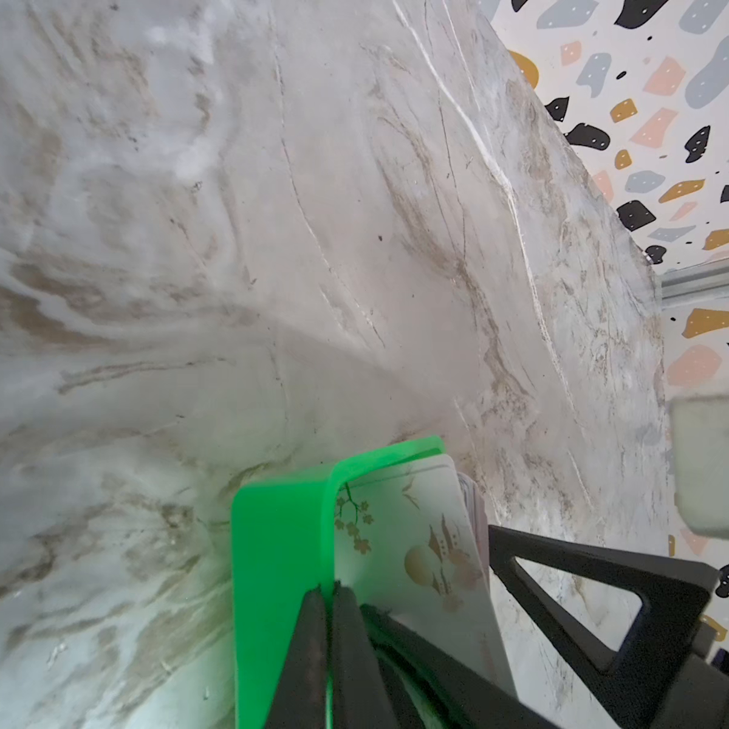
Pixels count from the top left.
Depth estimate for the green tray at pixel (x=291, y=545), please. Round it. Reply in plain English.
The camera is 4 in from the green tray at pixel (x=291, y=545).

